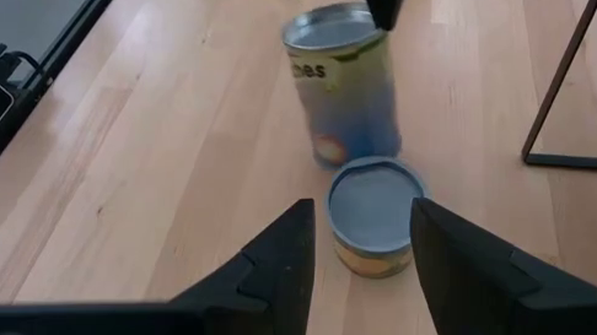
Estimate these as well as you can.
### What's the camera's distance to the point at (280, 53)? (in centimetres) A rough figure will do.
40

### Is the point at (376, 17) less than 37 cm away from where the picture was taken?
Yes

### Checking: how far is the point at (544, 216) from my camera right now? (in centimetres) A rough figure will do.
28

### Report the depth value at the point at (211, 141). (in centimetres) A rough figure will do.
36

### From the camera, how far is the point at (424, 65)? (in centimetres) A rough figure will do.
37

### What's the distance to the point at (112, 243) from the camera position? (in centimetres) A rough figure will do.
32

